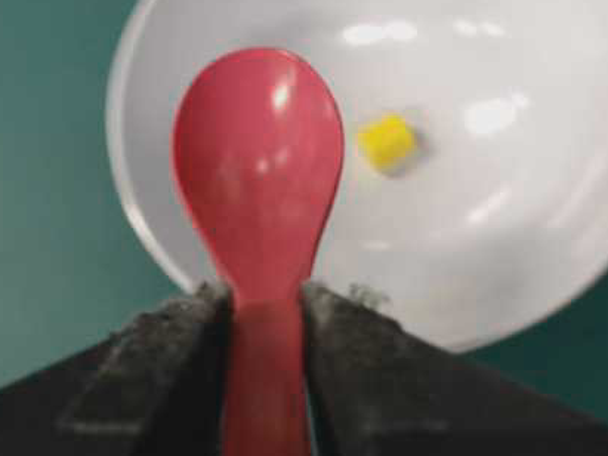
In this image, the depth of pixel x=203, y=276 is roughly 25.9 cm.
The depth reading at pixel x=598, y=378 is 29.7 cm.
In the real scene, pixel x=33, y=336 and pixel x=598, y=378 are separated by 18.4 cm, point to point.
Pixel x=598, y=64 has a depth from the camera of 28.7 cm.
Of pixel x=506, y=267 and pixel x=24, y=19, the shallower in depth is pixel x=506, y=267.
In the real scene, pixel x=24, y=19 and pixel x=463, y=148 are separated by 17.1 cm, point to point.
